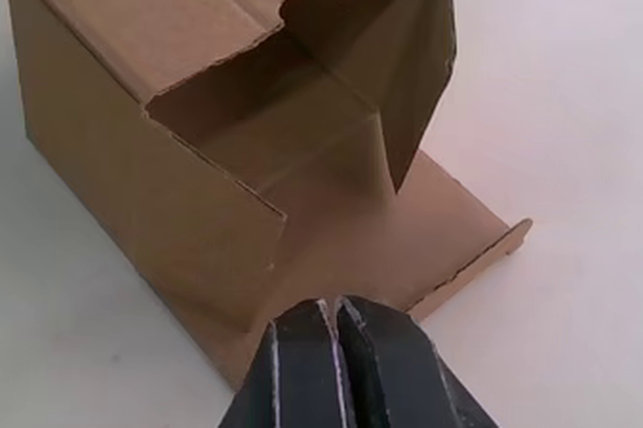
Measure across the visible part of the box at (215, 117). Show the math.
Real size ~ 13.5 cm
Edges: (61, 174), (453, 31)
Apparent size = sqrt((453 - 61)**2 + (174 - 31)**2) = 417 px
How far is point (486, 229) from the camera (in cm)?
26.4
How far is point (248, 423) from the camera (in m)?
0.07
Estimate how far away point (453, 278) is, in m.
0.25
